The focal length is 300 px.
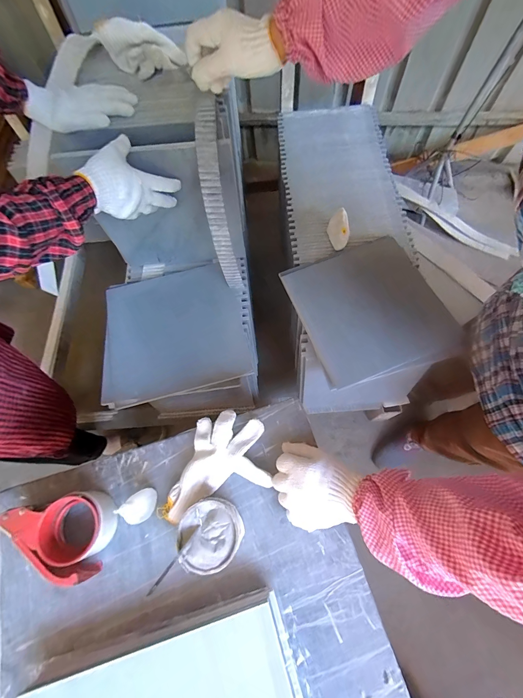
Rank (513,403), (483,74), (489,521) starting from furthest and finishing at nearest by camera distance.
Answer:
1. (483,74)
2. (513,403)
3. (489,521)

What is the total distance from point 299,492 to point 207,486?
0.135 meters

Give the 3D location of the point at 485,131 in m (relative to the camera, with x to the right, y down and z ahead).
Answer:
(1.055, -1.020, 1.402)

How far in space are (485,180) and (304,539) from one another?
2.033m

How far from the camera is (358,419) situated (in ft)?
3.495

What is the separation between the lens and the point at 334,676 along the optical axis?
0.365 meters

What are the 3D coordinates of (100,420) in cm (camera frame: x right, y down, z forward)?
(-52.4, 23.2, 96.7)

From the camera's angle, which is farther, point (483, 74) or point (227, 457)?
point (483, 74)

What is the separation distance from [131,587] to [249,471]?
219mm

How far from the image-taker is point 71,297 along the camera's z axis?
1.211m

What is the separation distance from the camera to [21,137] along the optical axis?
42.22 inches

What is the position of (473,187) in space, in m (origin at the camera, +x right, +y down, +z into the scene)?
(1.150, -0.873, 1.616)

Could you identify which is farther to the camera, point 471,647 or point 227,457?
point 471,647

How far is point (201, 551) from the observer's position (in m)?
0.385

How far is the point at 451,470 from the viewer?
0.914 m

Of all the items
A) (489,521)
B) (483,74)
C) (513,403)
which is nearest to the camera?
(489,521)

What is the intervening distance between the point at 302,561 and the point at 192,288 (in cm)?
62.7

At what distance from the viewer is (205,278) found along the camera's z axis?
2.556 ft

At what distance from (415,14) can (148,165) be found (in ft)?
1.371

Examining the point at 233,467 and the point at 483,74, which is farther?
the point at 483,74

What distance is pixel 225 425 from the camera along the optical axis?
46.9 centimetres

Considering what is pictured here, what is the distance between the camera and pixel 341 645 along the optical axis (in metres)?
0.375

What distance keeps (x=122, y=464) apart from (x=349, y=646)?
39.5 centimetres
